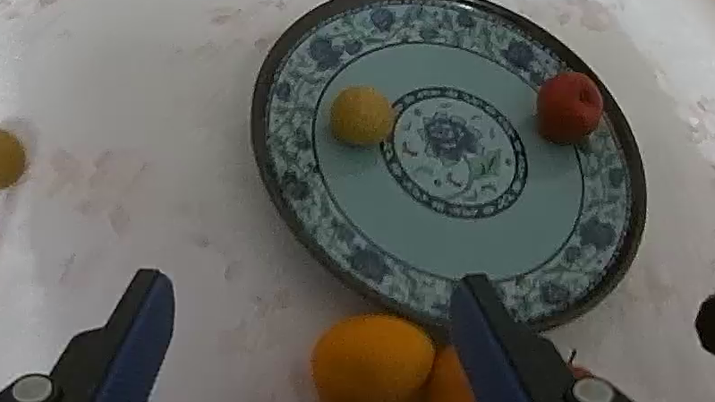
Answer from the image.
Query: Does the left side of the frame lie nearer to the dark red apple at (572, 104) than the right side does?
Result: No.
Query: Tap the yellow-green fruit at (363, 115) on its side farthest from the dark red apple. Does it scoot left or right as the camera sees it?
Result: Right.
